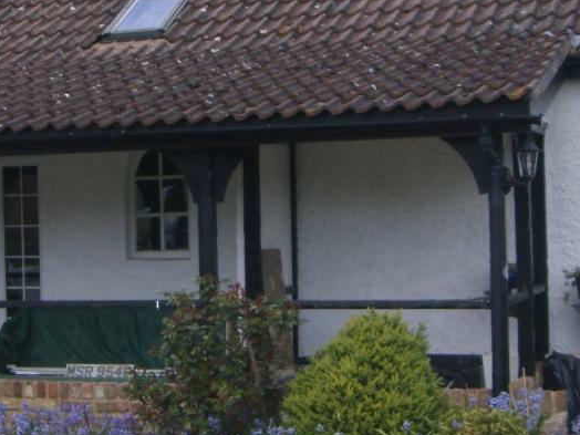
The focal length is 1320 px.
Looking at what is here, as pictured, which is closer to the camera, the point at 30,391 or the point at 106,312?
the point at 30,391

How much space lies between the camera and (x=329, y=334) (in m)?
11.5

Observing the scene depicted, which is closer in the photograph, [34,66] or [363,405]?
[363,405]

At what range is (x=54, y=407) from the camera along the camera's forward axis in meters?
9.65

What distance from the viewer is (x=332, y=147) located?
38.3ft

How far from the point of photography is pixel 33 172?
12.9 meters

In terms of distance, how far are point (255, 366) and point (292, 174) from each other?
323 centimetres

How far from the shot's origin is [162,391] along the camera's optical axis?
28.4 ft

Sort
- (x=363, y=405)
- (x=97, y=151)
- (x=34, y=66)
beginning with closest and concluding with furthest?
(x=363, y=405) < (x=97, y=151) < (x=34, y=66)

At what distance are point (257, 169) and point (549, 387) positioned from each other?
2.82m

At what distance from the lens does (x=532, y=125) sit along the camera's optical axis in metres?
9.67

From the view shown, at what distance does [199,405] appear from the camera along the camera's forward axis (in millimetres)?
8632

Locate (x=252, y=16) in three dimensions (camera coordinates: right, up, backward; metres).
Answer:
(-0.34, 1.83, -11.97)

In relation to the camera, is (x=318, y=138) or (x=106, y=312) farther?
(x=106, y=312)

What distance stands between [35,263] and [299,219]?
288cm

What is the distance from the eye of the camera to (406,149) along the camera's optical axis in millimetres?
11448

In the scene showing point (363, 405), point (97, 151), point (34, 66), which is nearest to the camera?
point (363, 405)

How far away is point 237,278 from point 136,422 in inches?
78.4

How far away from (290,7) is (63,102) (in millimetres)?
2672

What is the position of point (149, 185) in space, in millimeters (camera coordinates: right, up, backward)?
(-1334, 306, -12559)

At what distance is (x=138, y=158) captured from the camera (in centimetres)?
1252

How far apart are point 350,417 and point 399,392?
1.15ft

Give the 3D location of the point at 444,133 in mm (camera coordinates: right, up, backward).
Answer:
(1066, 586, -9320)
